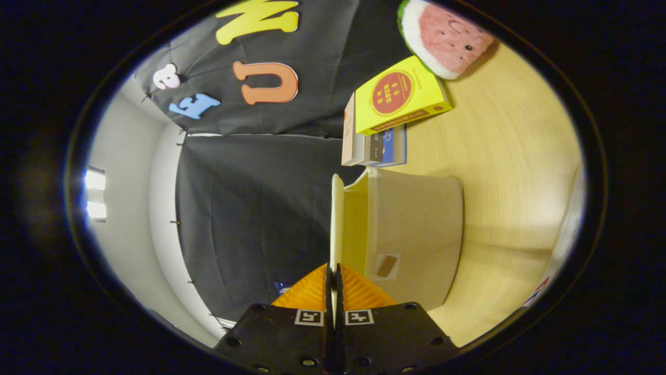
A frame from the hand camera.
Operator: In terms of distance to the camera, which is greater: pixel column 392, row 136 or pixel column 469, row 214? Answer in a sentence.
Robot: Of pixel column 392, row 136 and pixel column 469, row 214, the one with the larger depth is pixel column 392, row 136.
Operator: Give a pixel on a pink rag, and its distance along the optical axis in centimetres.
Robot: I don't see a pink rag.
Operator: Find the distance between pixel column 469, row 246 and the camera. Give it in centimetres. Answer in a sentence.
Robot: Measured from the camera, pixel column 469, row 246 is 18.6 centimeters away.
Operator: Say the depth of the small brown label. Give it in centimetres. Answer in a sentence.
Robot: The z-distance from the camera to the small brown label is 16.4 centimeters.
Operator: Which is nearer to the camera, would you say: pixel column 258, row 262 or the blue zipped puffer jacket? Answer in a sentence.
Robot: No blue zipped puffer jacket in view, so I can't say.
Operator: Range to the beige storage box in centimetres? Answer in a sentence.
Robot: In camera coordinates, the beige storage box has a depth of 17.7 centimeters.
